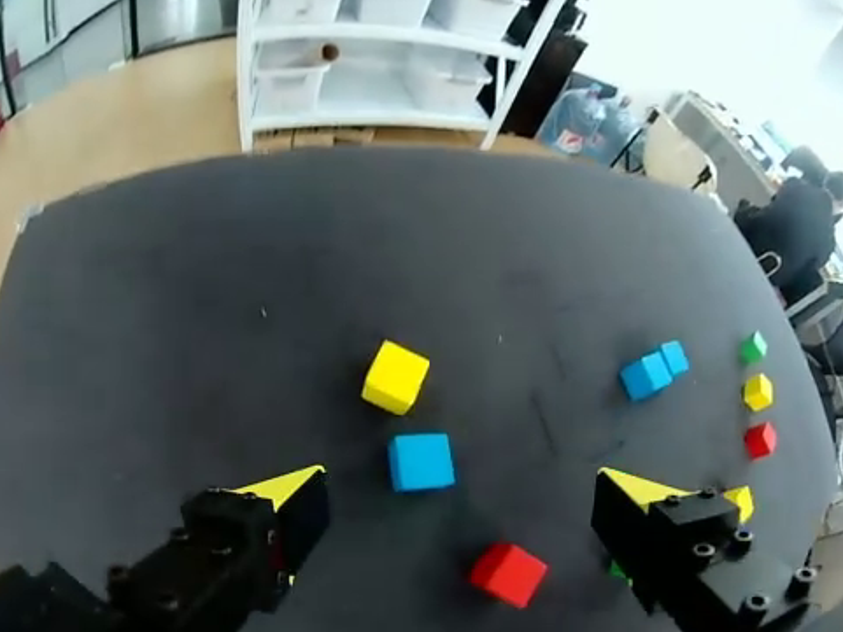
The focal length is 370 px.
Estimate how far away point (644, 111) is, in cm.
225.8
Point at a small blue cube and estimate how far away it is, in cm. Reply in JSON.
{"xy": [419, 461], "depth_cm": 19.1}
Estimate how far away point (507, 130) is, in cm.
171.3
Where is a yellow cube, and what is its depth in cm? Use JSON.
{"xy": [395, 375], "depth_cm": 20.9}
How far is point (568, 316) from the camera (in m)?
0.315
